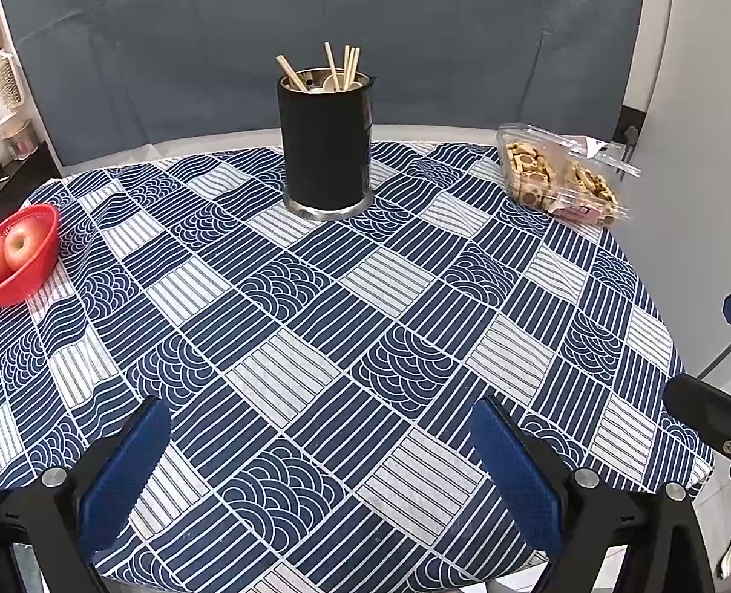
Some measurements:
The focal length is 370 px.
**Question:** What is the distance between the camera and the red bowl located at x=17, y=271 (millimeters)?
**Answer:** 289 mm or so.

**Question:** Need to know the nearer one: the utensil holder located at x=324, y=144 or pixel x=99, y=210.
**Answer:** The nearer one is the utensil holder located at x=324, y=144.

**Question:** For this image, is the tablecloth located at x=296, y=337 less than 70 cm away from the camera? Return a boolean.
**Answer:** True

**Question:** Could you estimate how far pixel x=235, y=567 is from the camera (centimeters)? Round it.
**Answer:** The depth is 20 cm.

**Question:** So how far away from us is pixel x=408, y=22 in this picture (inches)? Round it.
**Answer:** It's about 18 in away.

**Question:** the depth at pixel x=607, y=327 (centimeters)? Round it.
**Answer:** Maybe 36 cm.

